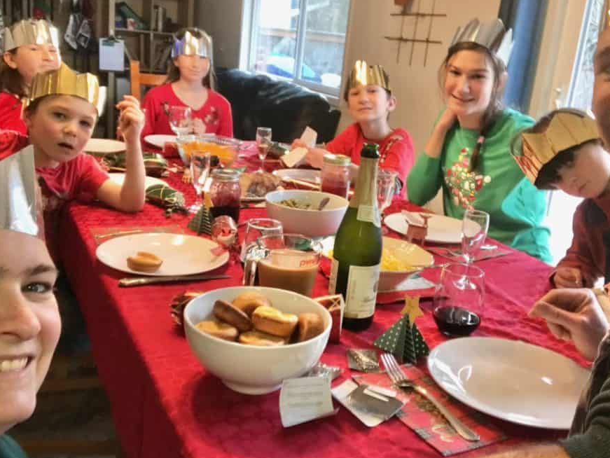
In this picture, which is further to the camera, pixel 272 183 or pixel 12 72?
pixel 12 72

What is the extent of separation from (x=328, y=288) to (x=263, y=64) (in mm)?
4839

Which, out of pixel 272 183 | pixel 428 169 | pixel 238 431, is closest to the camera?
pixel 238 431

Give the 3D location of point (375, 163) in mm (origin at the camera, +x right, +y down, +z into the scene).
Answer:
(132, -123, 1110)

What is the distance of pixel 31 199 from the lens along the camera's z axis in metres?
0.76

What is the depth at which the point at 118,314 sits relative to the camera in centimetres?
109

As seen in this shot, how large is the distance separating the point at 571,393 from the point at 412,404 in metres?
0.26

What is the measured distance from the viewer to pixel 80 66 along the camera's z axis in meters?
6.37

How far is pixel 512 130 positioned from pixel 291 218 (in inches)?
45.5

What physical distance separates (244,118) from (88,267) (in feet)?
10.9

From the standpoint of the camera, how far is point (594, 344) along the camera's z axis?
39.3 inches

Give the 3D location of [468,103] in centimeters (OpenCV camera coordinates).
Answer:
(63, -48, 225)

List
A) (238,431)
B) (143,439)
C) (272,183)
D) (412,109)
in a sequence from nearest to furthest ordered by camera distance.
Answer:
(238,431), (143,439), (272,183), (412,109)

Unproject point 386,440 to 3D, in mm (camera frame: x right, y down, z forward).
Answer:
(108, 282, 789)

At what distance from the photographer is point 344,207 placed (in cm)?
155

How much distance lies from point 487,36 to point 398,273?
4.52ft

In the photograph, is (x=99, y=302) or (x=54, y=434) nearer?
(x=99, y=302)

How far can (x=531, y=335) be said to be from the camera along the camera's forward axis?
44.6 inches

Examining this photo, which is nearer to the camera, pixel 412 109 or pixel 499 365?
pixel 499 365

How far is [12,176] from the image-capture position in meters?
0.74

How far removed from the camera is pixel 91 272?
133 cm

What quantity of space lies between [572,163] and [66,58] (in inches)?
243

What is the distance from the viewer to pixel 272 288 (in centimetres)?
99
